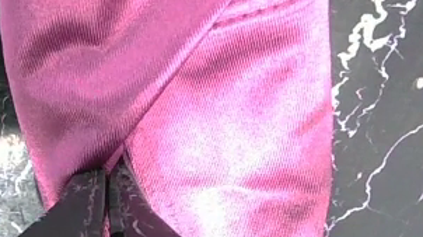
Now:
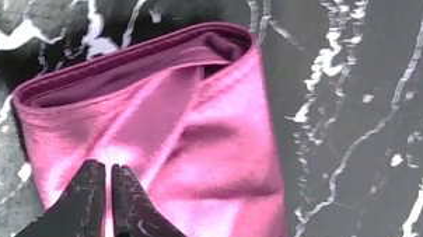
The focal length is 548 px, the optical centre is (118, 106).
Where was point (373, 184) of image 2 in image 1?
[422, 190]
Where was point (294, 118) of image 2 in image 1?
hidden
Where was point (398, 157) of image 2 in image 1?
out of view
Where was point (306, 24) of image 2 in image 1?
out of view
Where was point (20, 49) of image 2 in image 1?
out of view
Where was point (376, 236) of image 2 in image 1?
out of view
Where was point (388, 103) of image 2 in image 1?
out of view
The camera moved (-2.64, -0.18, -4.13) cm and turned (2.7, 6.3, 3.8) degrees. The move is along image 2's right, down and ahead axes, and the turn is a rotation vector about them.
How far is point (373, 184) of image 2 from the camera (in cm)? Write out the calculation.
In image 1: (422, 190)
Lens distortion: small
Corrected for the turn = (422, 190) rotated by (-2.7, -6.3, -3.8) degrees = (355, 194)
Parallax in x = 355 - 373 = -18 px
Pixels from centre = 355 - 118 = 237 px
Depth = (focal length · move right - pixels from centre · move ahead) / parallax = (548 · (-2.64) - 237 · (-4.13)) / (-18) = (-1446.72 - (-978.81)) / (-18) = -467.91 / (-18) = 26.0 cm
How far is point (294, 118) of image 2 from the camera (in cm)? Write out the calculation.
In image 1: hidden, so can't triangulate
Depth ≈ 22.9 cm
